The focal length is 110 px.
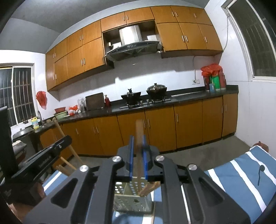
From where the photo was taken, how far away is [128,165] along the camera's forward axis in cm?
7.3

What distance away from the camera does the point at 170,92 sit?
177.8 centimetres

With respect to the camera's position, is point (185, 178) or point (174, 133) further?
point (174, 133)

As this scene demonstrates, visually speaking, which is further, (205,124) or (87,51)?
(87,51)

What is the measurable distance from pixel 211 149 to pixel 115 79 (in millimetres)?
2001

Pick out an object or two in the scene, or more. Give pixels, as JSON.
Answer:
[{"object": "windows", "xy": [19, 91]}, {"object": "stick", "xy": [138, 131]}]

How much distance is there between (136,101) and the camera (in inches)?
61.79

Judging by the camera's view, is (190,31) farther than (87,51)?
No

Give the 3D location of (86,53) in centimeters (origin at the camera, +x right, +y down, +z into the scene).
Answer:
(-87.5, -101.8, 145.4)

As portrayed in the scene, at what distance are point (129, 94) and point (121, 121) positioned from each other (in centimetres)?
38.9

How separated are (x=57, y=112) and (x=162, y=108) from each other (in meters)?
2.154

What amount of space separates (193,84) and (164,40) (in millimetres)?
942

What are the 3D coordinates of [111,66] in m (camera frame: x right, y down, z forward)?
(-0.453, -0.810, 1.705)

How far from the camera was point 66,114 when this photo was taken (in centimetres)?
200.5

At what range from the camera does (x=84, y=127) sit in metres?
1.527

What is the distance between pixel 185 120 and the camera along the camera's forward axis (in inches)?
51.19

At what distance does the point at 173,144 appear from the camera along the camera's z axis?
141.0 centimetres

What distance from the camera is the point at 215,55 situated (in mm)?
1413
